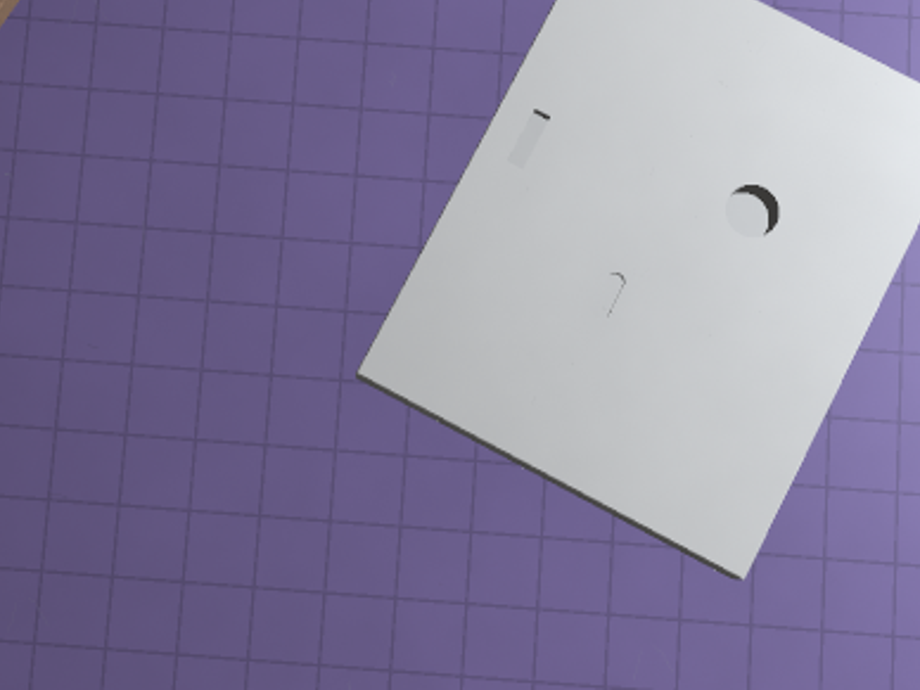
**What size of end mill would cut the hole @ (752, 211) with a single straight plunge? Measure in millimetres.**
~19 mm

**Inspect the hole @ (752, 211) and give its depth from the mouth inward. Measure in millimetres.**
~15 mm

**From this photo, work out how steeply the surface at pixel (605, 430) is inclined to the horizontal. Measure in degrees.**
~0 degrees

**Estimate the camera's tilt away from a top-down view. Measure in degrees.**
~7 degrees

